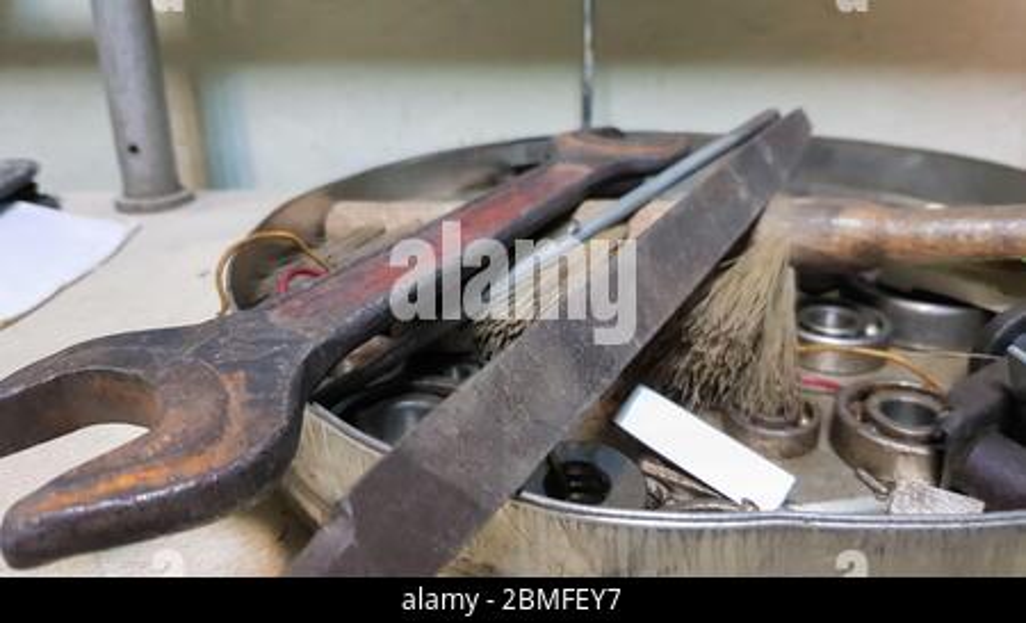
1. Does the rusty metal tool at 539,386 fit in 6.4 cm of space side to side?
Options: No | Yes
Yes
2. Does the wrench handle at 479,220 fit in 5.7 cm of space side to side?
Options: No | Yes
Yes
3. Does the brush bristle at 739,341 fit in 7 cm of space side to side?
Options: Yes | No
Yes
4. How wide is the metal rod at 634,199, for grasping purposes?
0.7 cm
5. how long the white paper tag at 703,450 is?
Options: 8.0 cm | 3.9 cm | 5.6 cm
5.6 cm
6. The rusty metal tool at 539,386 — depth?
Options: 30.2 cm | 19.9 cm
30.2 cm
